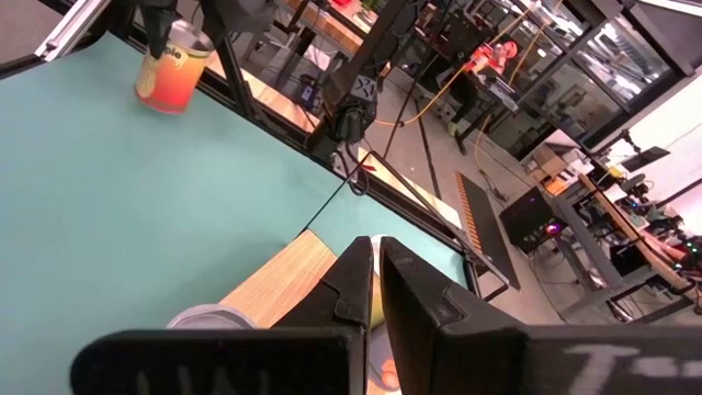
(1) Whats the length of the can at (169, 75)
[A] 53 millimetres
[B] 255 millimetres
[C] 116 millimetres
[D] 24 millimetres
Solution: [C] 116 millimetres
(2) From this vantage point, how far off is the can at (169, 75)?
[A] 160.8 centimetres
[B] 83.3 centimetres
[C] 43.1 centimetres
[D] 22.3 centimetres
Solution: [C] 43.1 centimetres
